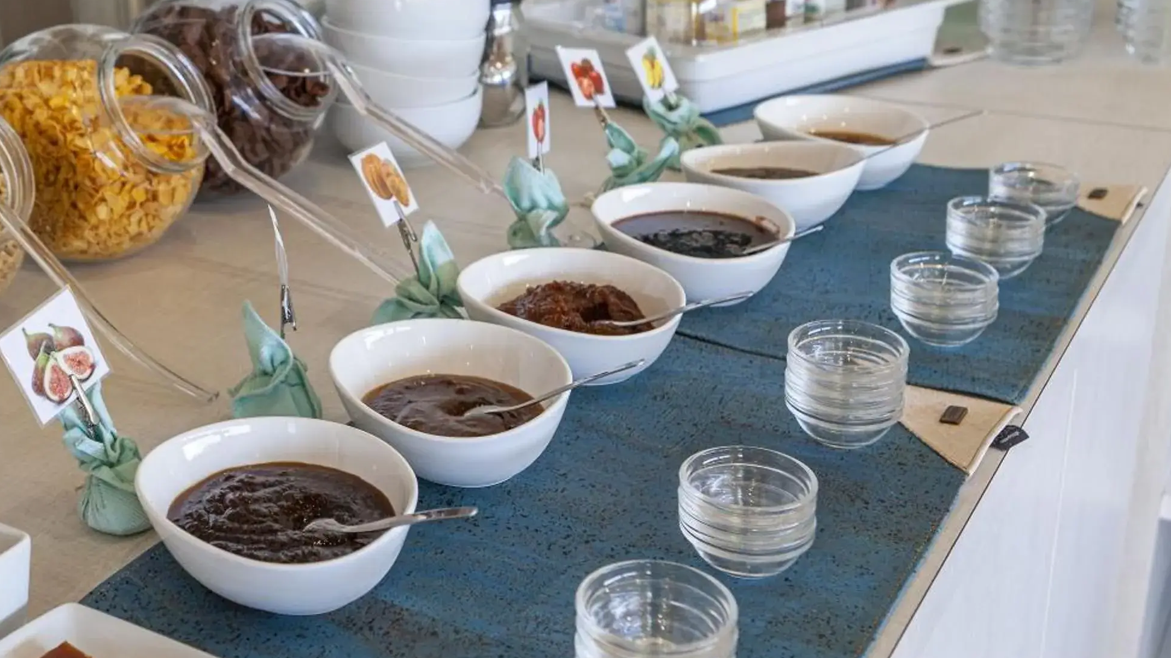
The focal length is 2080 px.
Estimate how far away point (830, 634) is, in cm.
113.9
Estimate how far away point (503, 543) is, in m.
1.221
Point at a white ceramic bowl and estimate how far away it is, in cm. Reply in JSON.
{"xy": [265, 450], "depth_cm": 124.7}
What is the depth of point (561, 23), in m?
2.040
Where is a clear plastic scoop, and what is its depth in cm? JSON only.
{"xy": [33, 244], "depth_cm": 141.6}
